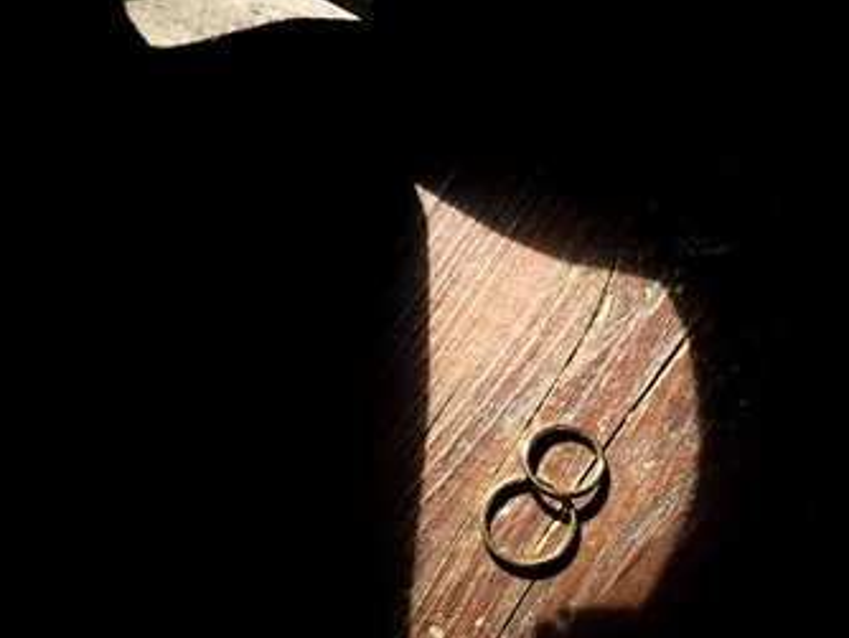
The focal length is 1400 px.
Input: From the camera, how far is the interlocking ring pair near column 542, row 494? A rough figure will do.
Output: The distance between the lens and the interlocking ring pair near column 542, row 494 is 29 cm.
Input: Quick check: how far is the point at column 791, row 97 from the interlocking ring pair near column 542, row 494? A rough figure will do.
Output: The interlocking ring pair near column 542, row 494 lies at a distance from the point at column 791, row 97 of about 11 cm.
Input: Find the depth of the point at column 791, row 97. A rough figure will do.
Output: The point at column 791, row 97 lies at roughly 32 cm from the camera.
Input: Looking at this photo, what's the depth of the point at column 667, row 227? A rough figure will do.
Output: The point at column 667, row 227 sits 31 cm from the camera.
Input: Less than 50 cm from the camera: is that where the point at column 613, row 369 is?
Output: yes
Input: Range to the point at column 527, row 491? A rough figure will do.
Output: From the lens, the point at column 527, row 491 is about 29 cm away.
